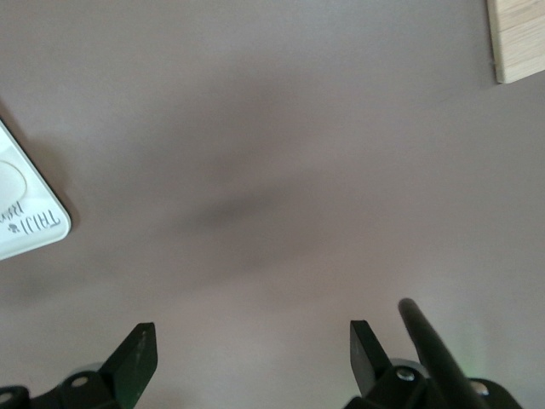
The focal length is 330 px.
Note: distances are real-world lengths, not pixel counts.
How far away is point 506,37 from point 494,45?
0.013 meters

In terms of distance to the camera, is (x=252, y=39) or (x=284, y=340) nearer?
(x=252, y=39)

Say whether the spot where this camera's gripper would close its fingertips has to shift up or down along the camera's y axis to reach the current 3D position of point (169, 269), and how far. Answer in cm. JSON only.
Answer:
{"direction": "down", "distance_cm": 3.6}

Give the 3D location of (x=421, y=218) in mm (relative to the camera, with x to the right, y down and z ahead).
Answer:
(199, 17, 445)

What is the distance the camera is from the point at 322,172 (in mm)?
421

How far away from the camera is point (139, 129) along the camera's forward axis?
403 millimetres

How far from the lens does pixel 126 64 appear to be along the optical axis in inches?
14.58

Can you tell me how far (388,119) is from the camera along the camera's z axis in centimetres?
38.9

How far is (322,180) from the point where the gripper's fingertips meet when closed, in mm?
287

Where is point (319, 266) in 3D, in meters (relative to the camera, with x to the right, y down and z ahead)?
(0.067, 0.089, 0.485)

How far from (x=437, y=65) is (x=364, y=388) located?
35.6 cm

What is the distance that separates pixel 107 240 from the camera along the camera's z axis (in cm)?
47.7

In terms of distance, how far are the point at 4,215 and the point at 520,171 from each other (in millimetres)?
696

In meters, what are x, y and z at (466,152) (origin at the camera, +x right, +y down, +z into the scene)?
(0.237, -0.065, 0.404)

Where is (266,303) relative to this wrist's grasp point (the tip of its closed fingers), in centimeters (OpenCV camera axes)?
(-0.1, 9.5, 35.6)

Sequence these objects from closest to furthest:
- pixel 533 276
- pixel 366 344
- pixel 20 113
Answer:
pixel 366 344, pixel 20 113, pixel 533 276

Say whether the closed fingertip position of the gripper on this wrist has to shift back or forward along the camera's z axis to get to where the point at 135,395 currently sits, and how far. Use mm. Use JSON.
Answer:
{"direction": "back", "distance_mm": 36}

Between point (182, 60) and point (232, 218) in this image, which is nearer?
point (182, 60)

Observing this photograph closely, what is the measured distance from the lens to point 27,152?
421mm

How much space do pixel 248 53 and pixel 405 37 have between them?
0.559 feet

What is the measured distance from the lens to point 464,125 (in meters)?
0.389

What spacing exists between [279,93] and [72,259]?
39.2 centimetres

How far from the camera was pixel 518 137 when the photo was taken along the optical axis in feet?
1.290

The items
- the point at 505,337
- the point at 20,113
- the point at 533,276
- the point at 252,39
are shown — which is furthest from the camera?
the point at 505,337

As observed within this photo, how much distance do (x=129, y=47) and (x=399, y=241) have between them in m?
0.419

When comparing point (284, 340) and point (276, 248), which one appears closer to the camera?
point (276, 248)

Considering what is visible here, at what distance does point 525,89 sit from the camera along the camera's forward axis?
0.369m
